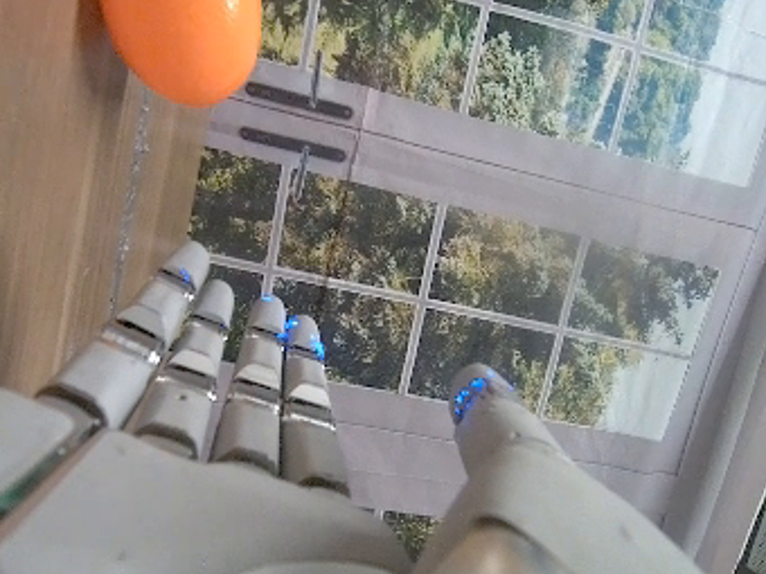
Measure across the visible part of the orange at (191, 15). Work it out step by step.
True size ≈ 6.9 cm
Endpoints: (102, 15), (260, 15)
Size in pixels = 260 - 102 = 158 px
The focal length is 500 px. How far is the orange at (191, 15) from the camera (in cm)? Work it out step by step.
Distance from the camera = focal length * true size / size in pixels = 500 * 6.9 / 158 = 21.8 cm
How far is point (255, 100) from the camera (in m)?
0.597
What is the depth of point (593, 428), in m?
0.728
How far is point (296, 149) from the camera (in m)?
0.611
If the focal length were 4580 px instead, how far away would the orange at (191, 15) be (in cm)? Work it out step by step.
Distance from the camera = focal length * true size / size in pixels = 4580 * 6.9 / 158 = 200.0 cm
